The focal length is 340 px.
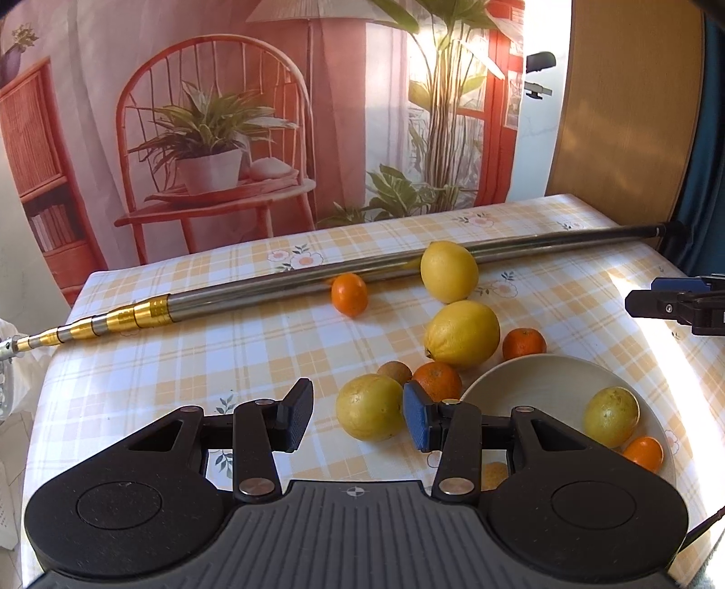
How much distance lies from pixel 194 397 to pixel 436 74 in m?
0.714

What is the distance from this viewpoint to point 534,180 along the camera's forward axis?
78.1cm

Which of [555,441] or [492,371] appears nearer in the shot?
[555,441]

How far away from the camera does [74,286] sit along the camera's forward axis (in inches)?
25.81

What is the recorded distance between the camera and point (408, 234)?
445 mm

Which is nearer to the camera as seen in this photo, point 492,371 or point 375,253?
point 492,371

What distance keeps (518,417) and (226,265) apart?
0.377 metres

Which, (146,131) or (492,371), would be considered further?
(146,131)

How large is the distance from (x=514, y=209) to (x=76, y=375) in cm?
66.4

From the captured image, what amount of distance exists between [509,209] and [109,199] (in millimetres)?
806

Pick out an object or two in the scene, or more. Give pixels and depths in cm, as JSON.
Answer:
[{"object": "round yellow-green citrus", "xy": [369, 406], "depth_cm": 20.1}, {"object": "cream bowl", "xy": [535, 385], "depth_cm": 24.0}]

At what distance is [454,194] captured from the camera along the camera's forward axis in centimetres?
76.7

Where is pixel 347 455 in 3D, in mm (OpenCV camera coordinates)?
(-6, 101, 217)

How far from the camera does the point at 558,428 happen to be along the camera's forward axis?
0.251 ft

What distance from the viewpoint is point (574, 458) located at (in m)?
0.061

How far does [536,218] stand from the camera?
0.492 metres

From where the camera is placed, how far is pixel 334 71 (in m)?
0.542

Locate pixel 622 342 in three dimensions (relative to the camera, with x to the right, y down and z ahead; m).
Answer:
(0.286, 0.038, 0.281)
